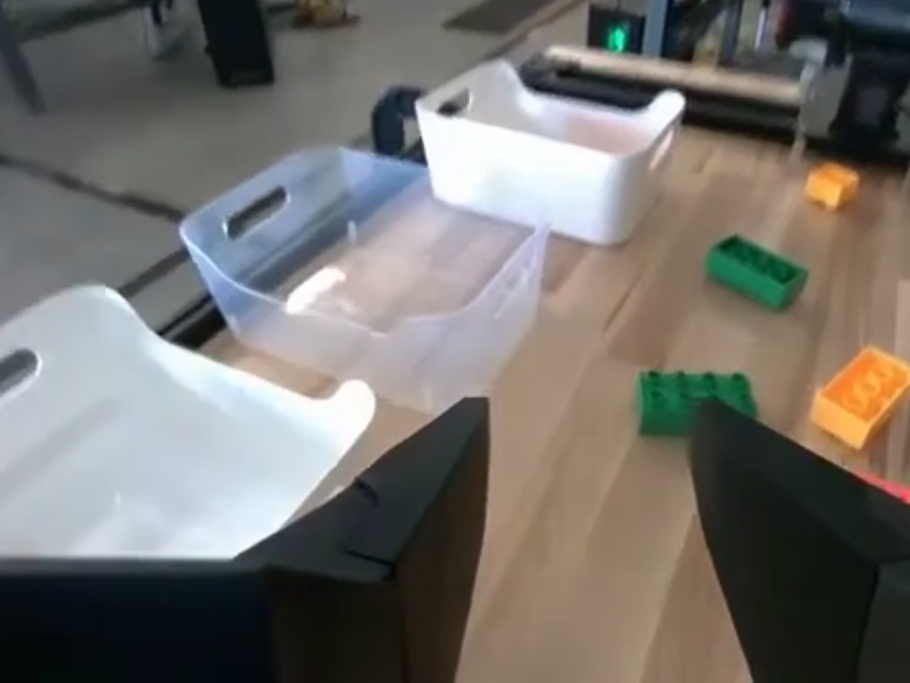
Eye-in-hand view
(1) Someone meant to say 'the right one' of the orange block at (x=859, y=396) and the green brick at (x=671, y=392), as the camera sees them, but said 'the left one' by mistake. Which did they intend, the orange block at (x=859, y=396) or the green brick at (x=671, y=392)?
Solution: The orange block
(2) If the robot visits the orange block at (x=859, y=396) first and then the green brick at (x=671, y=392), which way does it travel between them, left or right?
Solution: Left
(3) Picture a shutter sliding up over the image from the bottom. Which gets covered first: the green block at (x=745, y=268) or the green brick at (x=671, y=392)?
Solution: The green brick
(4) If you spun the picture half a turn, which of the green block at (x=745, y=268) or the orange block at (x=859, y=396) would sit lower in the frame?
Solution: The green block
